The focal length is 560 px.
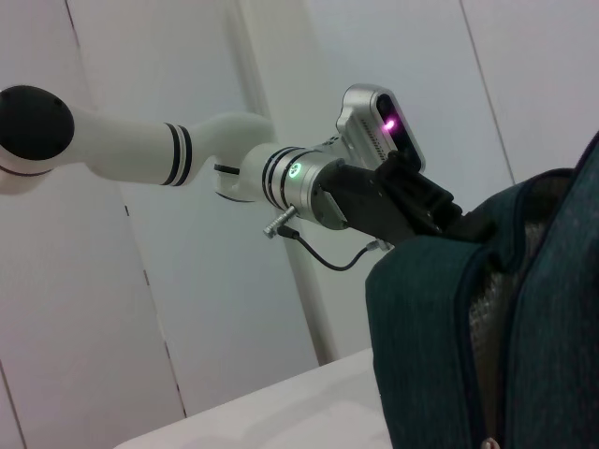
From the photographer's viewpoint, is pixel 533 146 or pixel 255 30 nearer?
pixel 533 146

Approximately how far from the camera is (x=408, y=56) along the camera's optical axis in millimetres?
860

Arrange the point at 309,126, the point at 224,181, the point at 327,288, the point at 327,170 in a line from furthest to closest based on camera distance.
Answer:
the point at 327,288 → the point at 309,126 → the point at 224,181 → the point at 327,170

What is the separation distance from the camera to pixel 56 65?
1380 mm

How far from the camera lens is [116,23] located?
1.399m

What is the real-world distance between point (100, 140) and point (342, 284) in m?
0.897

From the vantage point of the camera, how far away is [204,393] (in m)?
1.496

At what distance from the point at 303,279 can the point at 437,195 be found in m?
1.160

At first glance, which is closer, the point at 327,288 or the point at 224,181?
the point at 224,181

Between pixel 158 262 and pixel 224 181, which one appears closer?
pixel 224 181

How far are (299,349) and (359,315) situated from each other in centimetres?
30.1

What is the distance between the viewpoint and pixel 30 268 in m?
1.370

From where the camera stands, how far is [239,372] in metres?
1.513

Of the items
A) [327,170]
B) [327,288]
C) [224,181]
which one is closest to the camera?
[327,170]

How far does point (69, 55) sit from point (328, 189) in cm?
116.4

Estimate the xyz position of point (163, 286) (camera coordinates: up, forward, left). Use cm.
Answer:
(-15.5, 145.6, 36.6)

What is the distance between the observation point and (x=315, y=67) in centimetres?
111.0

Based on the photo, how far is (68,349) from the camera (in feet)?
4.589

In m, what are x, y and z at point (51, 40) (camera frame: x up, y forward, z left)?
(0.448, 1.379, 0.612)

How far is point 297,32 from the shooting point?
1.144 metres

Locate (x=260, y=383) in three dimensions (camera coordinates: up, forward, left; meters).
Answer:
(-0.421, 1.526, 0.122)

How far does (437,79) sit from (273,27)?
0.537 meters

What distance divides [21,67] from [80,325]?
63.4 centimetres
